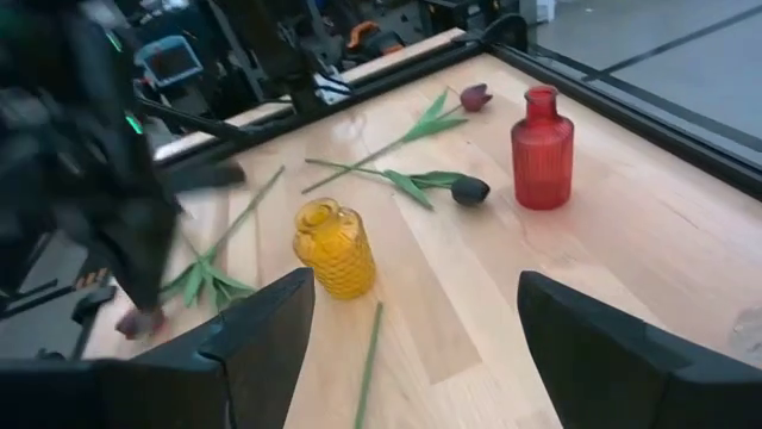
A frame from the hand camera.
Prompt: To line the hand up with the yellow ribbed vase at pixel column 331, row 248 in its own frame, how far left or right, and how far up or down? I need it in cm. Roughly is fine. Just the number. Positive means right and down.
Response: (-6, +10)

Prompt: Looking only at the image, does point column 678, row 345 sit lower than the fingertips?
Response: yes

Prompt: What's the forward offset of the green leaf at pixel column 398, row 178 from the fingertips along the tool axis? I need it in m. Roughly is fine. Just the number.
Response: 0.41

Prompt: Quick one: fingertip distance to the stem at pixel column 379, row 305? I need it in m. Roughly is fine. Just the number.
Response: 0.29

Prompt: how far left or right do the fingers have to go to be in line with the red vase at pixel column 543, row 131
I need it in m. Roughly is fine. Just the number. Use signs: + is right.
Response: +0.14

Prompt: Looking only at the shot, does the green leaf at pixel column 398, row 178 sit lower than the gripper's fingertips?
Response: no

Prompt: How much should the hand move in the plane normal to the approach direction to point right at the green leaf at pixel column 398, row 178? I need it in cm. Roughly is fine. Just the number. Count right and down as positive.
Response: (+1, +8)

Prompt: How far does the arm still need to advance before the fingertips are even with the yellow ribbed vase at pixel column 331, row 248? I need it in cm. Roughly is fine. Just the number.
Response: 23

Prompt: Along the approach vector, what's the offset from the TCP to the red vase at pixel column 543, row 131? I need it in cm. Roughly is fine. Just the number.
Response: 28

